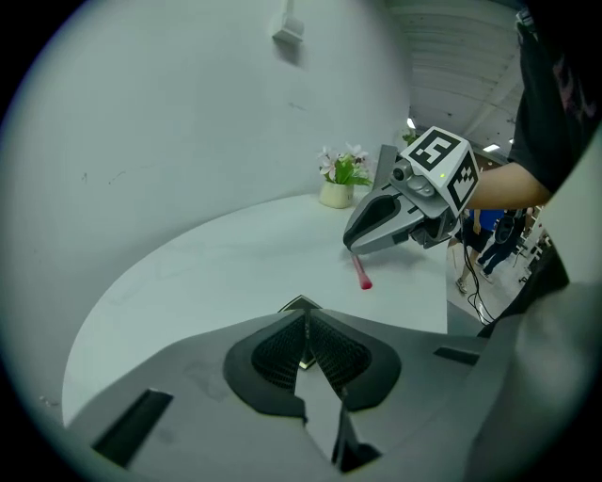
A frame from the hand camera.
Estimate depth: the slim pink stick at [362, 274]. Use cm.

22

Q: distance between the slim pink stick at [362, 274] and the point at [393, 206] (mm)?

113

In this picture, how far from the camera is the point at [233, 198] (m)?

0.38

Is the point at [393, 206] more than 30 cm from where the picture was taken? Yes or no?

No

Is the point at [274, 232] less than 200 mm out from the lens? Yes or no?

No

